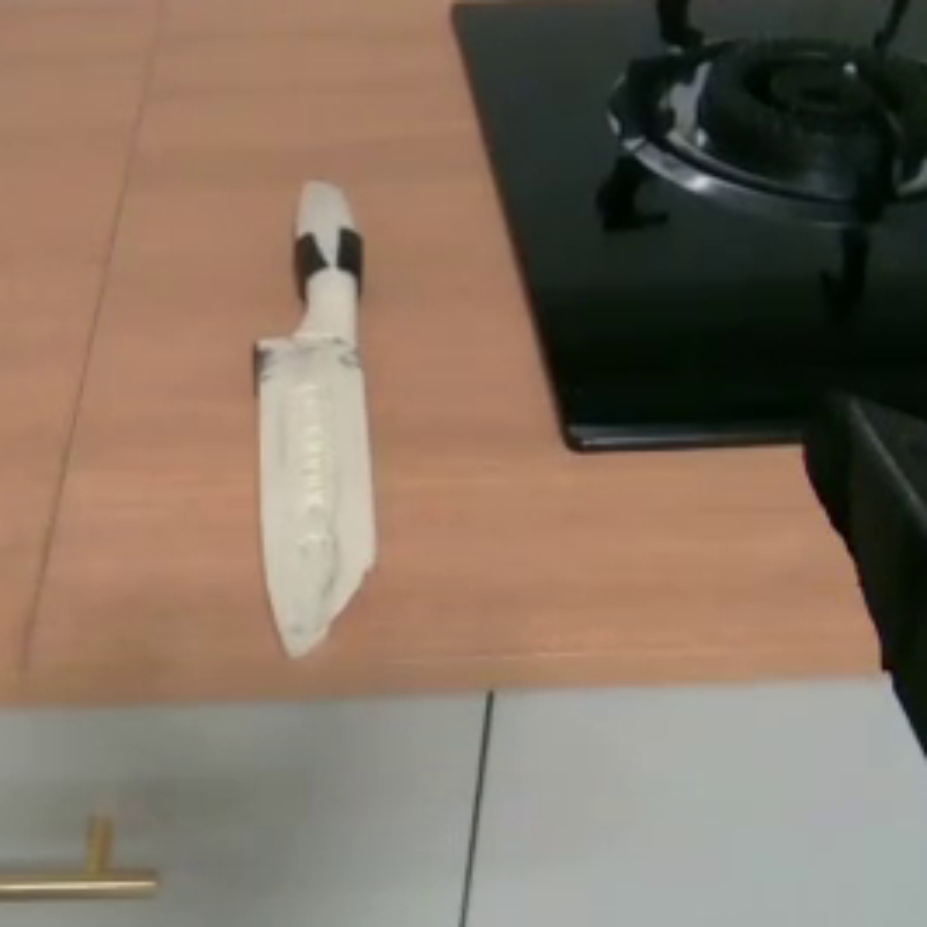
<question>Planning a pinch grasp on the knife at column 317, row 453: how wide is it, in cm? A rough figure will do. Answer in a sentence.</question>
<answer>To grasp the knife at column 317, row 453, the gripper must open about 4 cm.</answer>
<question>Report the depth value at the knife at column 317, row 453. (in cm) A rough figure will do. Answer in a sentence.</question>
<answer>The knife at column 317, row 453 lies at roughly 41 cm from the camera.</answer>
